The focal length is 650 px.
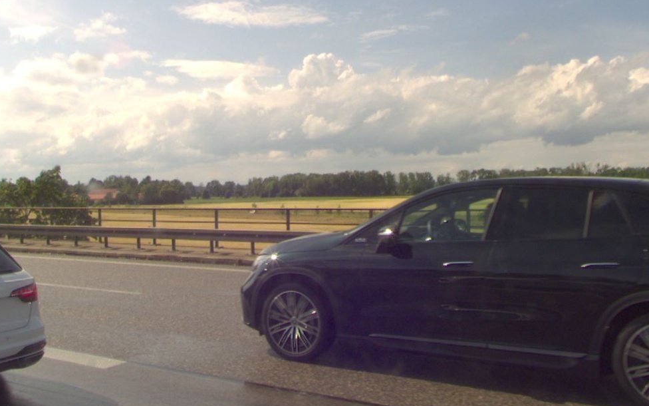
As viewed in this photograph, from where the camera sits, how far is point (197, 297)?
10288 mm

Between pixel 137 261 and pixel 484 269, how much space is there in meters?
12.4

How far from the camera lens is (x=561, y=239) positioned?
17.2 feet

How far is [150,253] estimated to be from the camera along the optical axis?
17496 mm

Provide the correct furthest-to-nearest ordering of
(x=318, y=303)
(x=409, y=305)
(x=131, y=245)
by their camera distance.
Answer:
(x=131, y=245) > (x=318, y=303) > (x=409, y=305)

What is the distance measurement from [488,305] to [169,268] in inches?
412

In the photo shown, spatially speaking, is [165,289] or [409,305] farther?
[165,289]

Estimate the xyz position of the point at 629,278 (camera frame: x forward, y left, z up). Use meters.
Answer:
(4.95, -2.14, -0.51)

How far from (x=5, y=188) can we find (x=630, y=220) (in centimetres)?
3633

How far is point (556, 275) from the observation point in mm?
5168

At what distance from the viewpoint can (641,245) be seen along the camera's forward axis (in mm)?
5018

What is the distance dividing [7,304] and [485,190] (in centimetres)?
393

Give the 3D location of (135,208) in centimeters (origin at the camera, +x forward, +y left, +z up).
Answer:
(1979, 591, -16)

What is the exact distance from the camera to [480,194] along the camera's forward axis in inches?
219

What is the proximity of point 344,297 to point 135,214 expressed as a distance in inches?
592

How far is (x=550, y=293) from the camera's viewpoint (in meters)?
5.08

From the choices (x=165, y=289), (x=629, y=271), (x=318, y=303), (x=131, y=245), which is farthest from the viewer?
(x=131, y=245)

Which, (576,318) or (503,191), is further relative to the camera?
(503,191)

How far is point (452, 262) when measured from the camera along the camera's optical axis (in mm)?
5507

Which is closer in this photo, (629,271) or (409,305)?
(629,271)

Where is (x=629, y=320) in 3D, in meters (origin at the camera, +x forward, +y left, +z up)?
(4.91, -2.12, -0.79)

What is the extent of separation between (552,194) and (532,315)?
95cm

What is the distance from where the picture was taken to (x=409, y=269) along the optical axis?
5.65 meters
